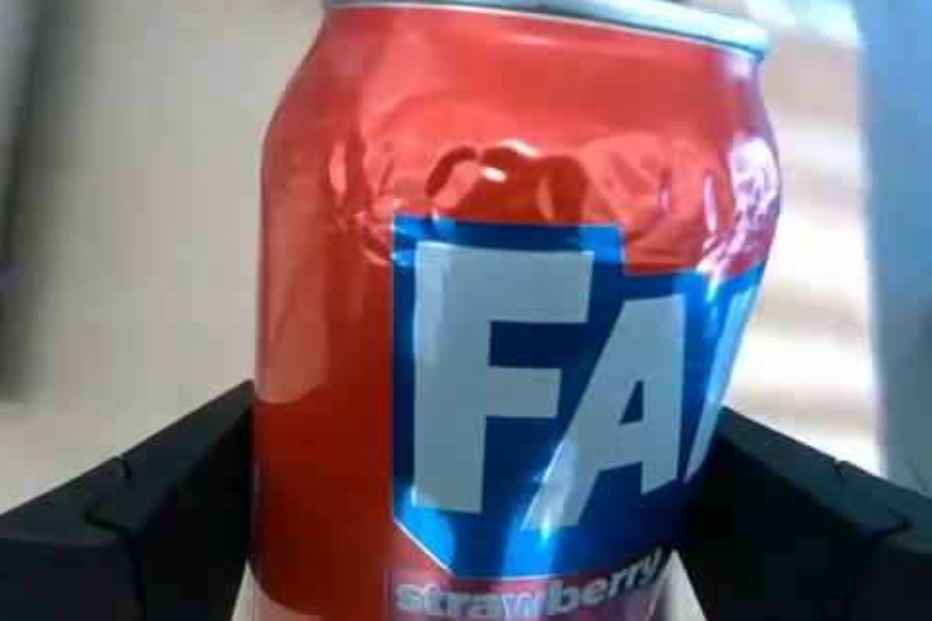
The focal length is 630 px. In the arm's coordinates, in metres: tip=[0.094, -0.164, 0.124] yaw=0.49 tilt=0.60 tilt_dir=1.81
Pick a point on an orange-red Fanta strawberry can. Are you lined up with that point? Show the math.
Orange-red Fanta strawberry can: pixel (520, 172)
Spot straight below the gripper: (464, 407)
Gap right in the picture ≈ -0.007 m (measured parallel to the ground, though from here the point appears right of the landing spot)
Gap up in the picture ≈ 0.021 m
Picture right, in the arm's axes = (cos(yaw), sin(yaw)) = (cos(0.49), sin(0.49)) = (0.882, 0.471)
Picture up, in the arm's axes = (-sin(yaw), cos(yaw)) = (-0.471, 0.882)
Move = gap right × picture right + gap up × picture up = -0.007 × (0.882, 0.471) + 0.021 × (-0.471, 0.882) = (-0.016, 0.015) m
New position = tip + move = (0.094, -0.164) + (-0.016, 0.015) = (0.078, -0.149) m
Distance to move = √((-0.016)² + 0.015²) = 0.022 m
Lined up (within 0.02 m)? 0.022 ≥ 0.02, so no
